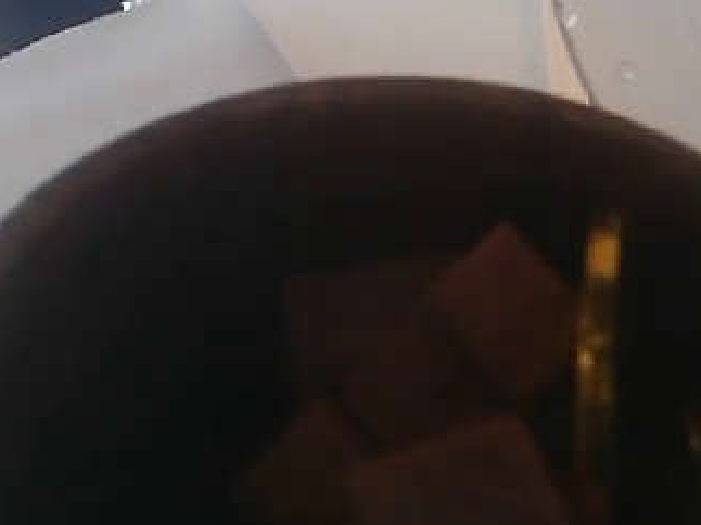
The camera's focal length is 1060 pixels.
The distance between the lens and pixel [287, 504] is 86 mm.
Straight-line distance, pixel [365, 443] to pixel [98, 118]: 613 mm.
From the viewpoint of this photo, pixel [14, 165] is 661 mm away.
Going straight from pixel [287, 504] to pixel [14, 165] covers 615 mm.
